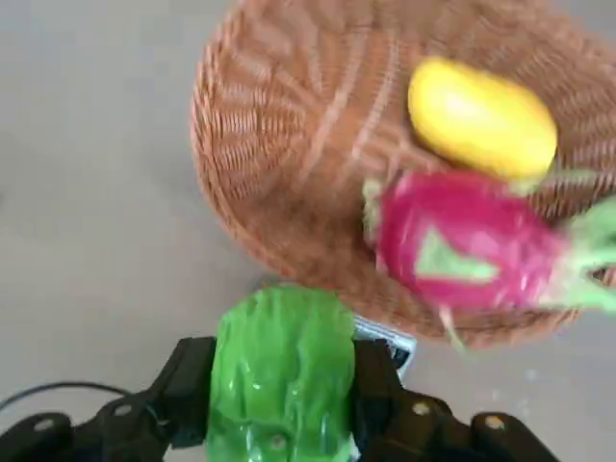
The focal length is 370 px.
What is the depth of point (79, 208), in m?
0.34
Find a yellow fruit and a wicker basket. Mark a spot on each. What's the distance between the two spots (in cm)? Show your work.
Yellow fruit: pixel (482, 120), depth ≈ 25.6 cm
Wicker basket: pixel (300, 115), depth ≈ 31.5 cm
Difference across the image ≈ 12.9 cm
Depth difference = 31.5 - 25.6 = 5.9 cm
Total distance = √(difference across the image² + depth difference²) = √(12.9² + 5.9²) = 14.2 cm
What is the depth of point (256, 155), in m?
0.32
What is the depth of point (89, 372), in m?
0.39
